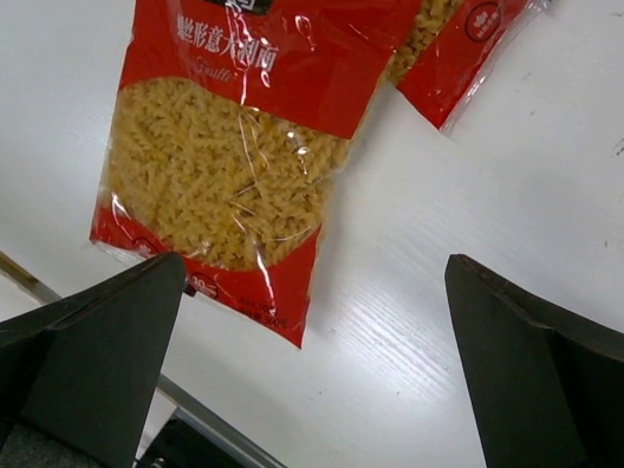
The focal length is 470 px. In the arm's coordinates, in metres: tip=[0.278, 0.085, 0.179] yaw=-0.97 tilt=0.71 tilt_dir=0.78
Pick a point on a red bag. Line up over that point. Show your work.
Red bag: at (255, 64)
Spot straight below the gripper: (362, 189)
Error right in the picture ≈ -0.053 m
Error up in the picture ≈ 0.075 m
Picture right, in the arm's axes = (cos(yaw), sin(yaw)) = (cos(-0.97), sin(-0.97)) = (0.565, -0.825)
Picture up, in the arm's axes = (-sin(yaw), cos(yaw)) = (0.825, 0.565)
Move = error right · picture right + error up · picture up = -0.053 · (0.565, -0.825) + 0.075 · (0.825, 0.565) = (0.032, 0.086) m
Target = tip + move = (0.278, 0.085) + (0.032, 0.086) = (0.310, 0.171) m
Distance to move = √(0.032² + 0.086²) = 0.092 m
Lined up to begin with (within 0.02 m)? 0.092 ≥ 0.02, so no
